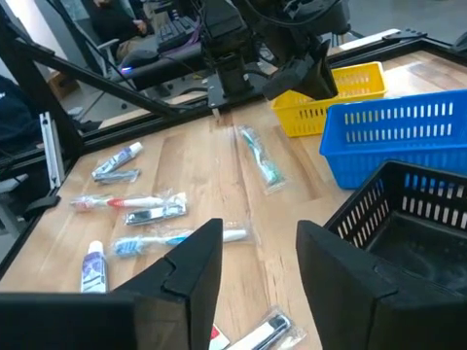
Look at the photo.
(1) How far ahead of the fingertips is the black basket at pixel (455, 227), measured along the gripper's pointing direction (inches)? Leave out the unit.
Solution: 5.3
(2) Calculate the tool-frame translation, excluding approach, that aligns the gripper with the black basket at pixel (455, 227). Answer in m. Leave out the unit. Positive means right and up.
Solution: [+0.174, -0.075]
